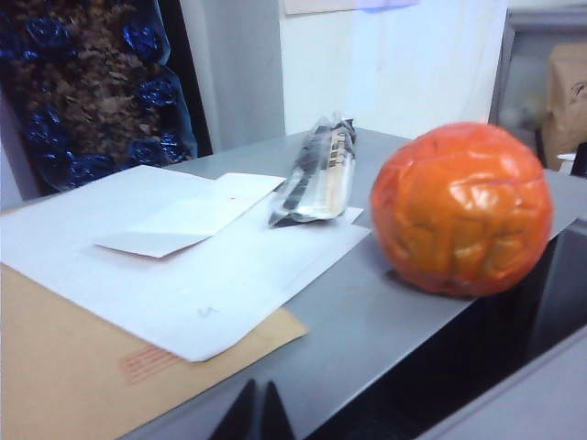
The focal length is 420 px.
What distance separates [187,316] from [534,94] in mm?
1110

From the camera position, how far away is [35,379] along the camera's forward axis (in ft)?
0.50

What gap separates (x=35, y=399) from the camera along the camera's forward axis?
0.14 m

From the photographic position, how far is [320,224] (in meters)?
0.26

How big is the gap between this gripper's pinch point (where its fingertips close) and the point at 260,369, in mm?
66

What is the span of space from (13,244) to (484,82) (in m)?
0.93

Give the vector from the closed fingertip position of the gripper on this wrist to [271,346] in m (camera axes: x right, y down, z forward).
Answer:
(-0.003, 0.012, 0.071)

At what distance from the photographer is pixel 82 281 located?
0.21 metres

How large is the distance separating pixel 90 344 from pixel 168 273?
52 mm

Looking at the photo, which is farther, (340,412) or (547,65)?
(547,65)

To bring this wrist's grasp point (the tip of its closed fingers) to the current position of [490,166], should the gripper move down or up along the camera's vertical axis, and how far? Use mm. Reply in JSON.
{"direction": "up", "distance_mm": 59}

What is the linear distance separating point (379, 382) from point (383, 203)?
73 millimetres

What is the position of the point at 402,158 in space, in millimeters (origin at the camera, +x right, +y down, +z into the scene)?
(43, -27, 180)

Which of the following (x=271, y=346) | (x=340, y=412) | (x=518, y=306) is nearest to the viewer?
(x=340, y=412)

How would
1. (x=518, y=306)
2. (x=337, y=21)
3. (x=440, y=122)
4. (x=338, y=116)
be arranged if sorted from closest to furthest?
(x=518, y=306), (x=338, y=116), (x=337, y=21), (x=440, y=122)

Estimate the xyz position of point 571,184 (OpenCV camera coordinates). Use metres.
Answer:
(0.200, -0.027, 0.310)

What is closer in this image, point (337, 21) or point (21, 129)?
point (21, 129)

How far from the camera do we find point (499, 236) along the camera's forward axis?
158 mm

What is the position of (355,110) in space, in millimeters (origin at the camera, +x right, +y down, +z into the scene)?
(87, -179, 674)

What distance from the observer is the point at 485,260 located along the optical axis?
163 millimetres

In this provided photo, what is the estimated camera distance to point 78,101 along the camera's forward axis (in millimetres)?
474

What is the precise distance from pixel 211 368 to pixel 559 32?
1110mm

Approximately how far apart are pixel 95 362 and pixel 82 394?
0.050 ft

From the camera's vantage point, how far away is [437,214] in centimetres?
16.0

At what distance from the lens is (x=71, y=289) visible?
203 mm

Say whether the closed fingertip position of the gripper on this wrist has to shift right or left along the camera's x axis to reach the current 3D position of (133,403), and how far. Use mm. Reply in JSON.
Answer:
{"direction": "left", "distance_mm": 48}

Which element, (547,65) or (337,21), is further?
(547,65)
